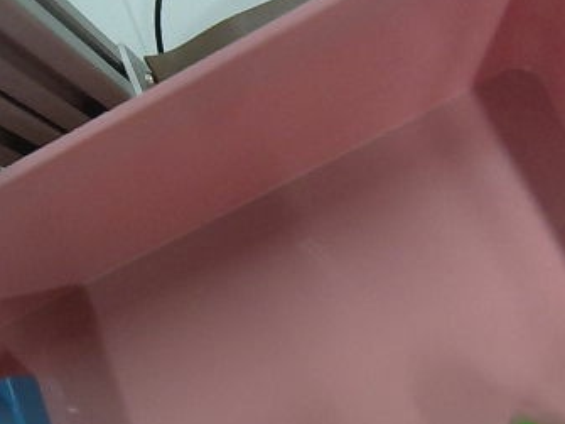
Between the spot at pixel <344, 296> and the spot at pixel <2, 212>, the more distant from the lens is the spot at pixel <344, 296>.
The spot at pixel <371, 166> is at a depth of 12.2 in.
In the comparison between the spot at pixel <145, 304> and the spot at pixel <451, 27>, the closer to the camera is the spot at pixel <451, 27>.
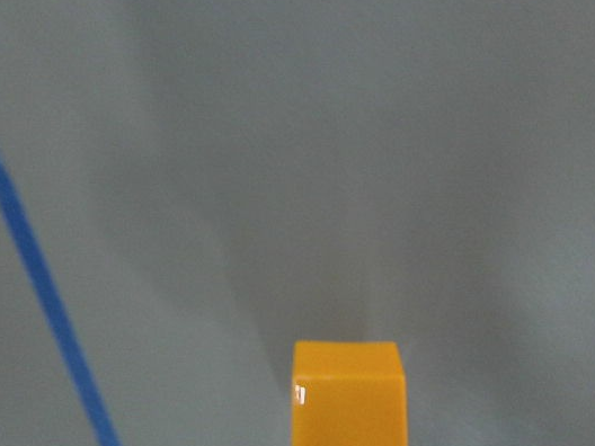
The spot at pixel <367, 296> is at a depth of 7.3 in.
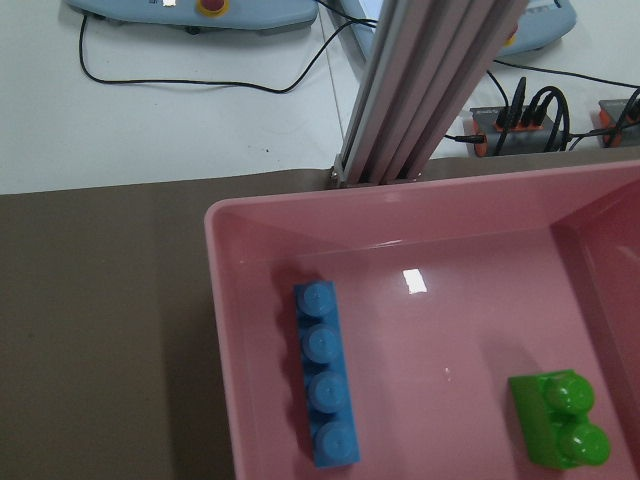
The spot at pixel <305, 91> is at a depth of 23.5 in.
